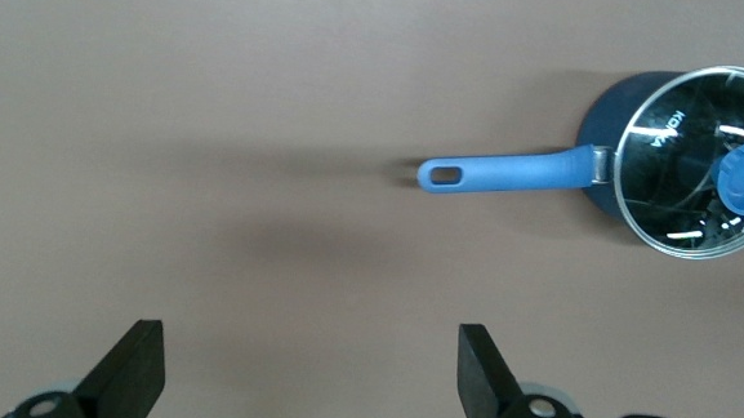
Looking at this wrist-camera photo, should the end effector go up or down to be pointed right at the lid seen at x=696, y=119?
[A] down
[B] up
[B]
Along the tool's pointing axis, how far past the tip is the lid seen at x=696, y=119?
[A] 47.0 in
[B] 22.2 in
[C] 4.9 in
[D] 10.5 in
[D]
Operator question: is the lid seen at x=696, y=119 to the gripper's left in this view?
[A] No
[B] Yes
[A]
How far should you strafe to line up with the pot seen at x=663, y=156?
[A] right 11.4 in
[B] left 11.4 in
[A]
